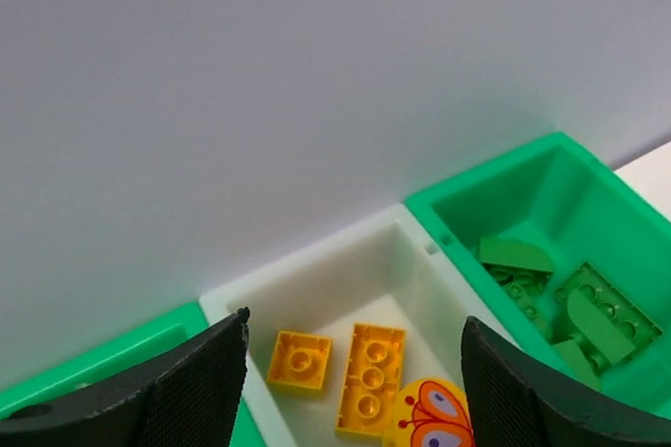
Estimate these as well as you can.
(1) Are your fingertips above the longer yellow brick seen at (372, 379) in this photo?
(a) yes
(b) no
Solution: (a) yes
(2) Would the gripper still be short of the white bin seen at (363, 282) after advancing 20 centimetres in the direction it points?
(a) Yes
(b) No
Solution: (b) No
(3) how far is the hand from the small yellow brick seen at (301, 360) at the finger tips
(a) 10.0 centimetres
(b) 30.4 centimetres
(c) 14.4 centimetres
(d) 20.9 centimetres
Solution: (c) 14.4 centimetres
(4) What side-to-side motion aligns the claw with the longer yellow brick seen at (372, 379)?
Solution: right: 0.5 centimetres
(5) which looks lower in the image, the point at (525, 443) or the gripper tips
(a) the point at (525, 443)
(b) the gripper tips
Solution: (a) the point at (525, 443)
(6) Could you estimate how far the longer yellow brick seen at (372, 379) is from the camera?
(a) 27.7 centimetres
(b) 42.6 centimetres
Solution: (a) 27.7 centimetres
